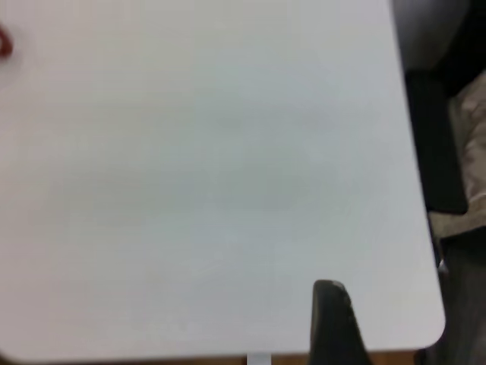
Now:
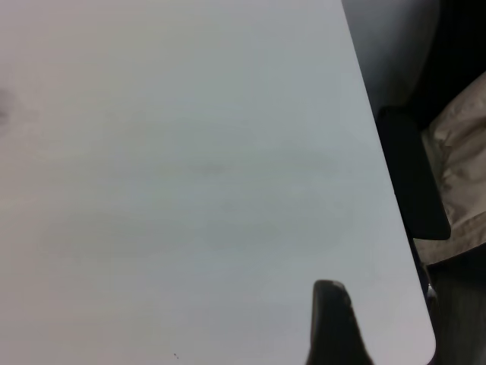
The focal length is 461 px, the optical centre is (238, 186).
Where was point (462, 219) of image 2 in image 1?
[480, 194]
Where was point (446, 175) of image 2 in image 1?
[469, 146]
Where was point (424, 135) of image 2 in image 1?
[452, 104]
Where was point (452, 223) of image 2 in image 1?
[470, 197]
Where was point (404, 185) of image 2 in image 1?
[425, 154]
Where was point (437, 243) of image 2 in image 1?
[452, 216]
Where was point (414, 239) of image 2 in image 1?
[431, 211]
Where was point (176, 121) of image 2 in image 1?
[194, 74]
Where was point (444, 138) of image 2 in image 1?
[472, 107]
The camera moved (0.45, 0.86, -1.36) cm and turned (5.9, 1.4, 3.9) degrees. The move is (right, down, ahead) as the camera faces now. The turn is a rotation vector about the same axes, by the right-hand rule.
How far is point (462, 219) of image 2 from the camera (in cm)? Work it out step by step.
In image 1: (480, 194)
Lens distortion: small
Without the rotation = (480, 194) rotated by (-5.9, -1.4, -3.9) degrees = (469, 225)
Parallax in x = 469 - 462 = 7 px, too small to triangulate
Depth by eye ≈ 70.1 cm
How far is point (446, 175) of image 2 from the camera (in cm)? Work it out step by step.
In image 1: (469, 146)
Lens distortion: small
Without the rotation = (469, 146) rotated by (-5.9, -1.4, -3.9) degrees = (452, 179)
Parallax in x = 452 - 446 = 6 px, too small to triangulate
Depth by eye ≈ 74.6 cm
